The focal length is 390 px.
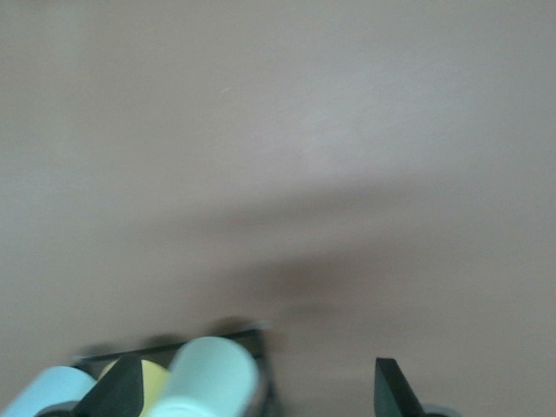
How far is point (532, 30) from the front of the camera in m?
0.36

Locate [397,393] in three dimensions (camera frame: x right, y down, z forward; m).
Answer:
(0.037, 0.057, 0.117)

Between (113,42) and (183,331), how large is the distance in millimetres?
318

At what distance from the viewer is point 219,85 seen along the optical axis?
405mm

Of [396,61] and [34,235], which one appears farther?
[34,235]

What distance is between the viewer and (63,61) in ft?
1.39

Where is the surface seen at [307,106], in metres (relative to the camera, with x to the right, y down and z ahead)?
(0.030, -0.102, 0.397)

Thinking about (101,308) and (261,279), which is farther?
(101,308)

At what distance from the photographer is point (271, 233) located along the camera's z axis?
16.44 inches

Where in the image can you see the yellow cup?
[149, 379]

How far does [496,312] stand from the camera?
0.40 meters

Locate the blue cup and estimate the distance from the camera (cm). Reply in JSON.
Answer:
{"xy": [43, 397], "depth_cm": 34.1}

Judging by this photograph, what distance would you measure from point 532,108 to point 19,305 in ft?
1.96

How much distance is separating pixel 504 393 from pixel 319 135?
339mm

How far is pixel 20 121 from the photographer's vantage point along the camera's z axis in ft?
1.44

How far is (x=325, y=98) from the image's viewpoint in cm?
39.3

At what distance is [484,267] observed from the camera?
394mm

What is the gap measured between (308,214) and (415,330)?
0.554ft

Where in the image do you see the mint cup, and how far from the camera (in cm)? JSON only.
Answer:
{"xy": [205, 400], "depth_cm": 28.3}
